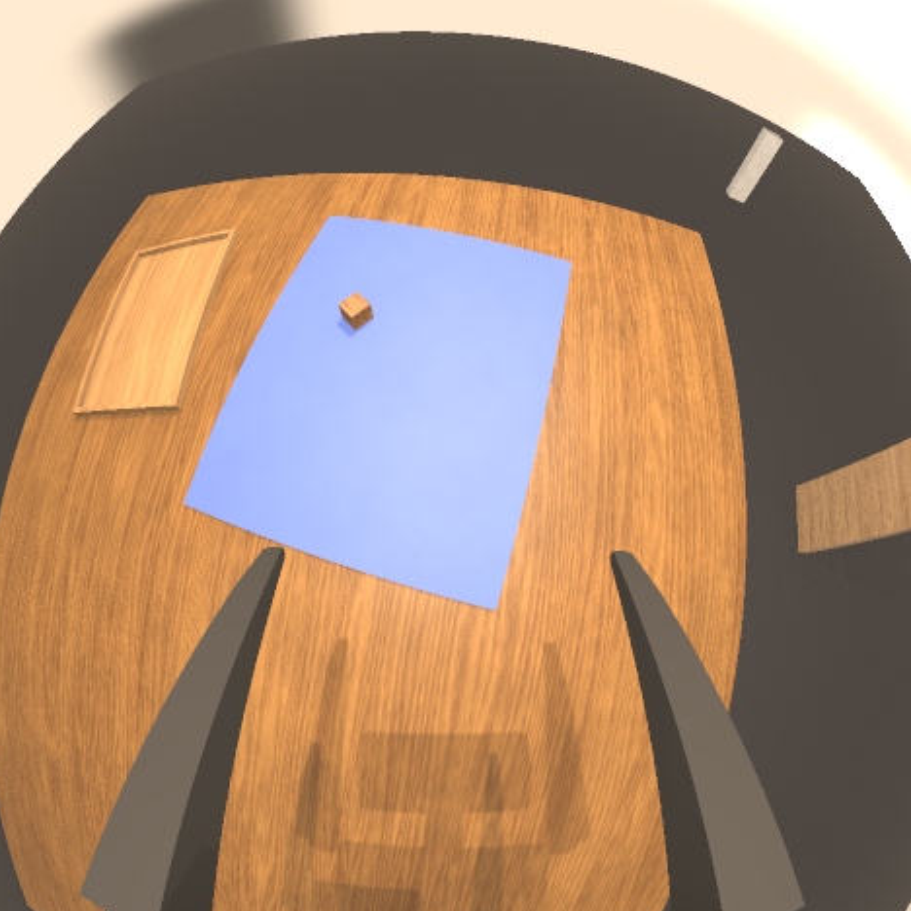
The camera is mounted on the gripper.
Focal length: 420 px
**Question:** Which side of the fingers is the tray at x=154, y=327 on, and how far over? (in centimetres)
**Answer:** 32.9 cm left.

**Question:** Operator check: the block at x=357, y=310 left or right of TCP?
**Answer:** Left.

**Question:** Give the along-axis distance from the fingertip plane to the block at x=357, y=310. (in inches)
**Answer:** 10.9 in.

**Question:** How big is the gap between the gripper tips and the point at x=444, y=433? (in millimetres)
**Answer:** 221 mm.

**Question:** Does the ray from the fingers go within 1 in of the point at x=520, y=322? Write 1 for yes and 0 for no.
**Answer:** 0

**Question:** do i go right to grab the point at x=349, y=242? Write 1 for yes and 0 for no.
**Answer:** 0

